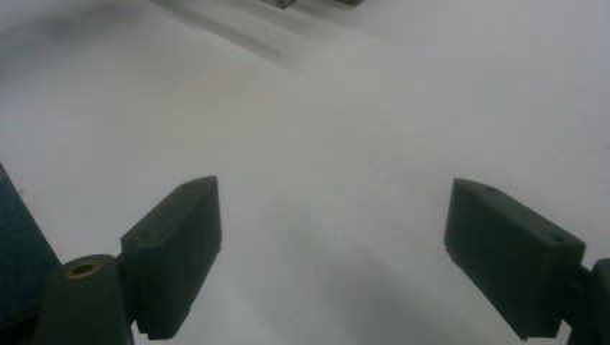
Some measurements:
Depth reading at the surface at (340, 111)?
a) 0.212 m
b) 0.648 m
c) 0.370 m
a)
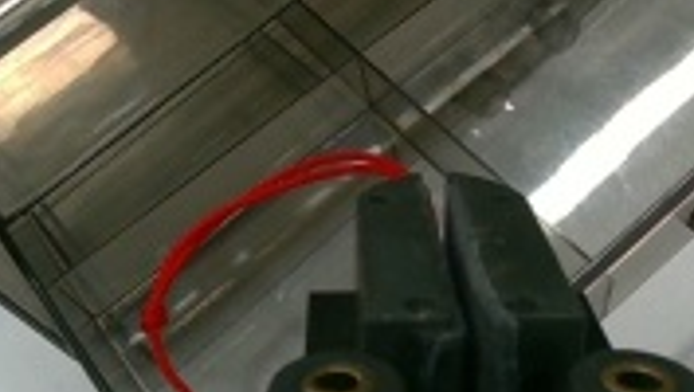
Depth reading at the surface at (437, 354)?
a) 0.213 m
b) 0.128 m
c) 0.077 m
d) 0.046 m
c)
